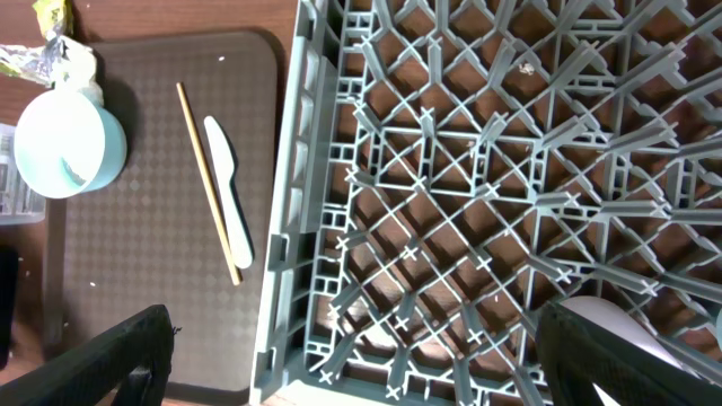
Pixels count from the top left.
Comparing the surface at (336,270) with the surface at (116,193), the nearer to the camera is the surface at (336,270).
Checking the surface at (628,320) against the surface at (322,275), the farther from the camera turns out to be the surface at (322,275).
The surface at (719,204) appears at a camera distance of 29.9 cm.
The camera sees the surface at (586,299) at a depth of 30.1 cm.
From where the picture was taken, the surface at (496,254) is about 34.4 cm away.
